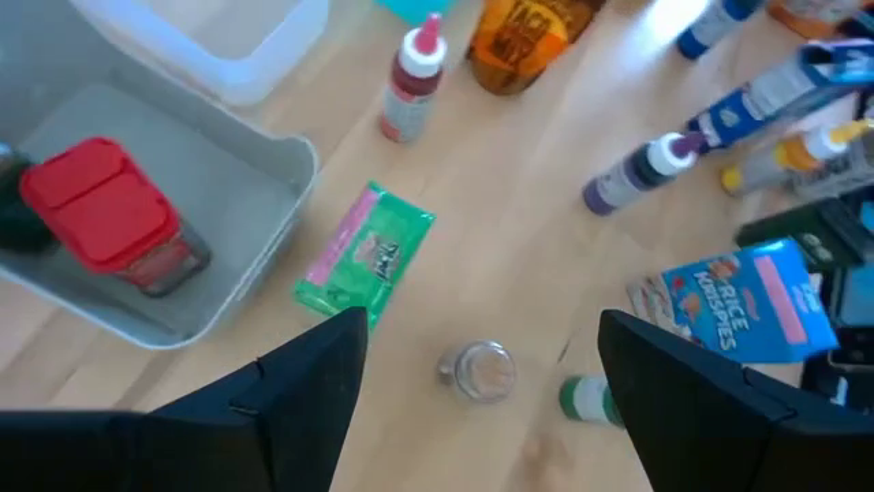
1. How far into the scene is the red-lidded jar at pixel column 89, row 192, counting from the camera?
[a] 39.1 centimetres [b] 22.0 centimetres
[b] 22.0 centimetres
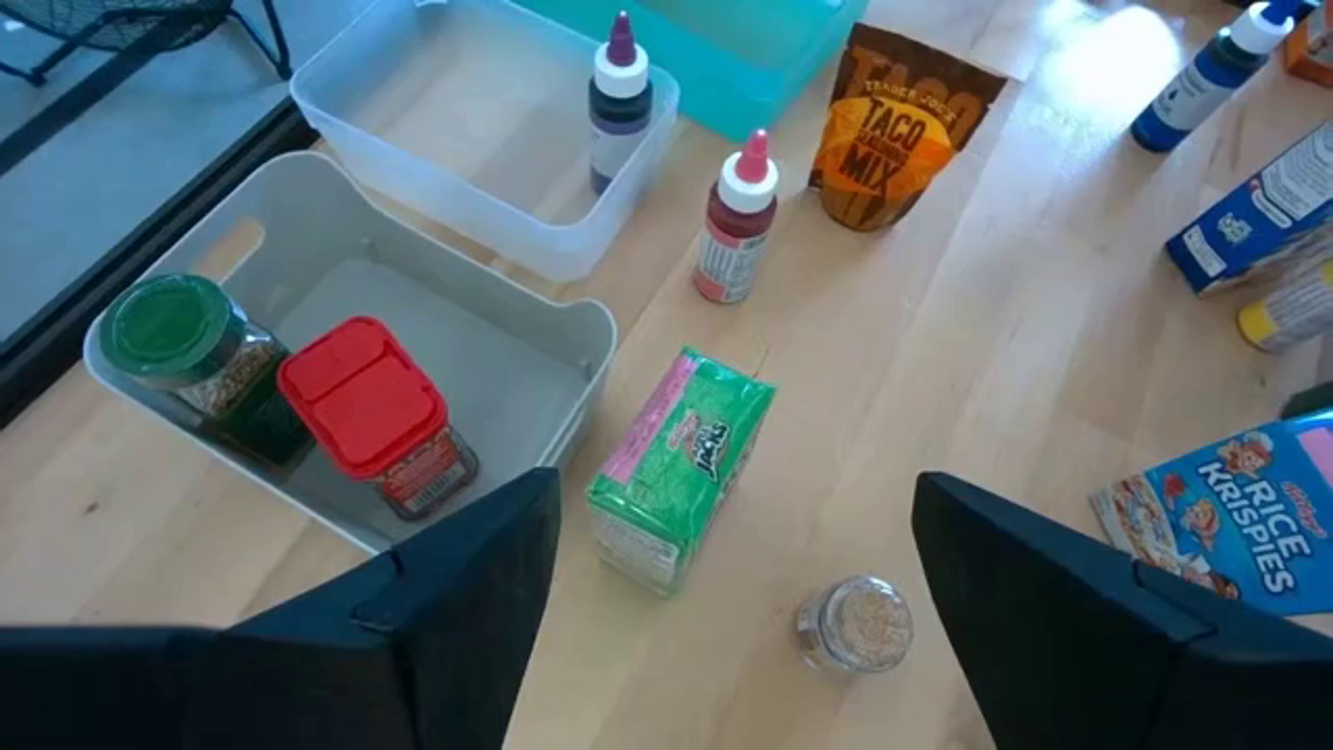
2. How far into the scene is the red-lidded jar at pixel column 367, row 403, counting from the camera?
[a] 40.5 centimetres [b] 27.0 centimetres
[b] 27.0 centimetres
